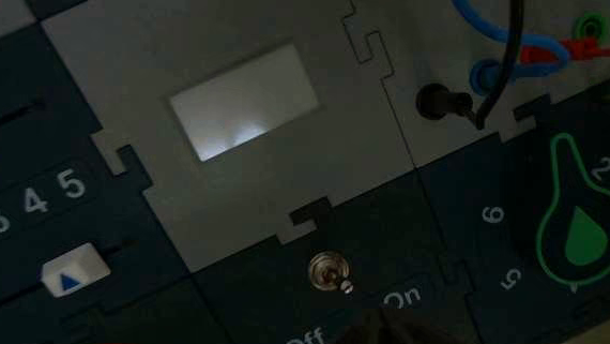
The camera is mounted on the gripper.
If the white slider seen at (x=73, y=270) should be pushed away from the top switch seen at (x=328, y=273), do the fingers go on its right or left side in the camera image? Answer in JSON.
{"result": "right"}

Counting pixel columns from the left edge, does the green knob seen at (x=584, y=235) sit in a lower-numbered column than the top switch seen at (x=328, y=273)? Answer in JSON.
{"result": "no"}

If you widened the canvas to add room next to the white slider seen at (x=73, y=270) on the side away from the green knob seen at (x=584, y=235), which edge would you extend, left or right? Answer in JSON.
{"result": "left"}

